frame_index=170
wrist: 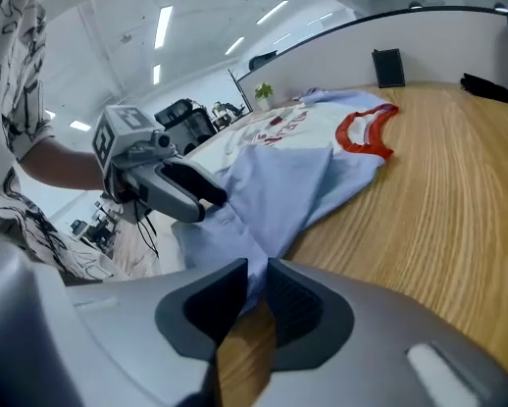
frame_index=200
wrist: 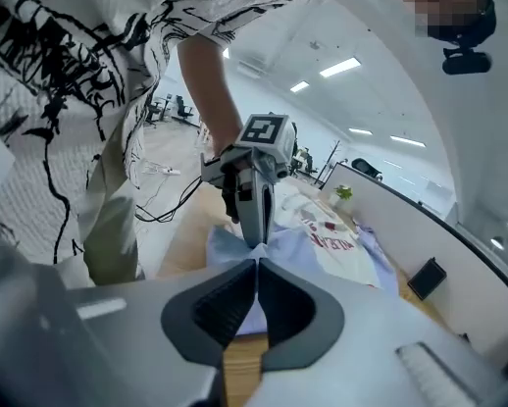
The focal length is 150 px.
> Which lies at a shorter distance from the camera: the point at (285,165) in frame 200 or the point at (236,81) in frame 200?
point at (285,165) in frame 200
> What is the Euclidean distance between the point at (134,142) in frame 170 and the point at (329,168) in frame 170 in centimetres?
24
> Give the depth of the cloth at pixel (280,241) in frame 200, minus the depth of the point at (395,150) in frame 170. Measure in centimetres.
13
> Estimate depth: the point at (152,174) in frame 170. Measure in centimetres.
15
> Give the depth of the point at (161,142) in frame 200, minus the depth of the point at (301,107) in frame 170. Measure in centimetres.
226
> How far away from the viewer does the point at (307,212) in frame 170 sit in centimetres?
13
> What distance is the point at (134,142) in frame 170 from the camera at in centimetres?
15
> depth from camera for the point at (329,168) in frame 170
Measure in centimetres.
16
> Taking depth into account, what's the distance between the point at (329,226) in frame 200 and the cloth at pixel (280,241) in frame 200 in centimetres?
30
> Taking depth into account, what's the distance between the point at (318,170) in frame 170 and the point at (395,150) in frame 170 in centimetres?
11
